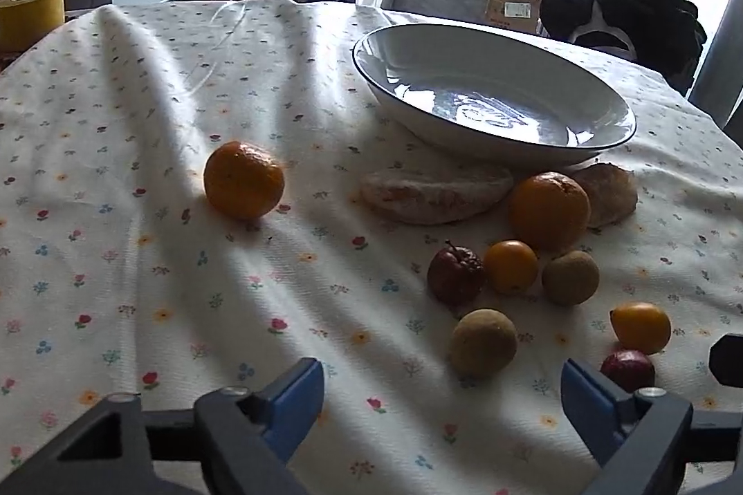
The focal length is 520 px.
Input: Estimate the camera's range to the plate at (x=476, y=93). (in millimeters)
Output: Roughly 395mm from the viewpoint.
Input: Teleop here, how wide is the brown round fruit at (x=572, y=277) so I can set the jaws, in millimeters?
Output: 28mm wide.
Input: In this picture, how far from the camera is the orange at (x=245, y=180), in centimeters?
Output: About 22.0cm from the camera.
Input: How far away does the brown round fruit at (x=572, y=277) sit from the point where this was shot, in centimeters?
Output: It's 23.1cm away.
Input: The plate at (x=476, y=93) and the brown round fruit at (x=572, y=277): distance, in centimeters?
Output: ~21.5cm
